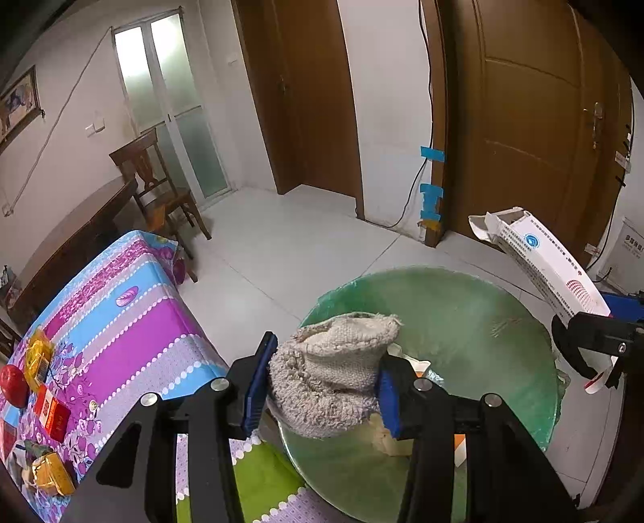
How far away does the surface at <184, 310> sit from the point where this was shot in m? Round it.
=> approximately 0.3 metres
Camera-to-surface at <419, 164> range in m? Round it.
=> approximately 1.0 metres
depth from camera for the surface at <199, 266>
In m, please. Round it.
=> approximately 1.5 metres
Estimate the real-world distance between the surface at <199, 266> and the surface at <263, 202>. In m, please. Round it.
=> approximately 0.8 metres
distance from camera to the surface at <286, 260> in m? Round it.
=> approximately 1.4 metres
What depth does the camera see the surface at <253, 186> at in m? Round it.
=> approximately 2.2 metres
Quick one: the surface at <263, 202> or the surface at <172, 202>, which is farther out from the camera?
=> the surface at <263, 202>
